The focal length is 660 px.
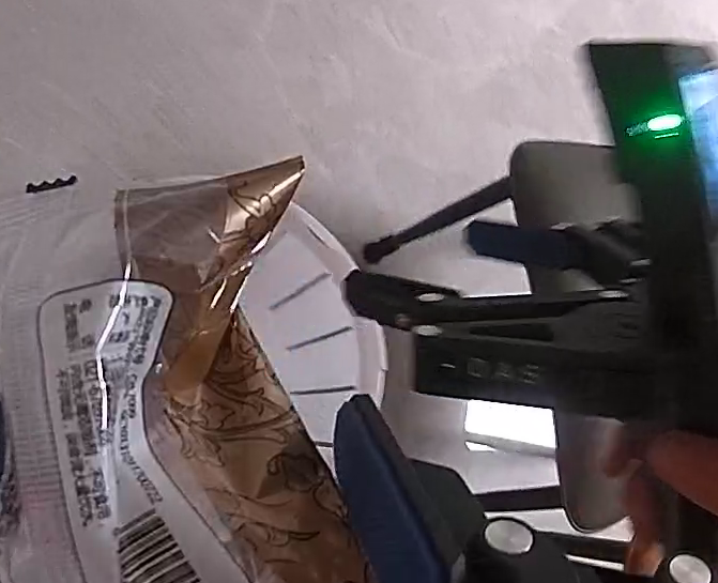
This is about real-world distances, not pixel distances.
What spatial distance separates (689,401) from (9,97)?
3.366 feet

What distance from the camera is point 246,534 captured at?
0.346 ft

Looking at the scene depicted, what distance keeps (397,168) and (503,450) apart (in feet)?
1.799

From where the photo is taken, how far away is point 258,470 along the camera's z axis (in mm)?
110

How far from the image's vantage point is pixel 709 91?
0.168 meters

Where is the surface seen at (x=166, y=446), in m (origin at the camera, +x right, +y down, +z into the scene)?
(-0.031, 0.026, 0.104)

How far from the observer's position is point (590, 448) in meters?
0.688

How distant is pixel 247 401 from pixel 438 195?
1.132 meters

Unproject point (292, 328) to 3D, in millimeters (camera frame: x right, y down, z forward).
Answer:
(-57, 32, 566)

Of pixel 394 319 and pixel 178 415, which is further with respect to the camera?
pixel 394 319

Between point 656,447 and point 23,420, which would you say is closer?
point 23,420

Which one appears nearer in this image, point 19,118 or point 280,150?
point 19,118

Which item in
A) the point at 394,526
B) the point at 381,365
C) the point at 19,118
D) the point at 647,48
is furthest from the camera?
the point at 19,118

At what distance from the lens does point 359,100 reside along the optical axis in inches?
46.80

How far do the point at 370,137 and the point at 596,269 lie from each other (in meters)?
0.954

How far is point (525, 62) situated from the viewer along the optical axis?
56.41 inches

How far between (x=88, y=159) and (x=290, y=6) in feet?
1.679

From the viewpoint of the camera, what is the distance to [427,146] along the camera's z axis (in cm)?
123.2

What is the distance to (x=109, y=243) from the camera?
0.113 m

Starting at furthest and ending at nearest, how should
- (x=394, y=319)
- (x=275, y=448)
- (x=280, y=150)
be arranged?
(x=280, y=150) > (x=394, y=319) > (x=275, y=448)

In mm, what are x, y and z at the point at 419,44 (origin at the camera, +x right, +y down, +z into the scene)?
(146, -498, 1296)

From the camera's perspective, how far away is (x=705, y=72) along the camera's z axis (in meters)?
0.173

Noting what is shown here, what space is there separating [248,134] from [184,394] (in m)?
1.013
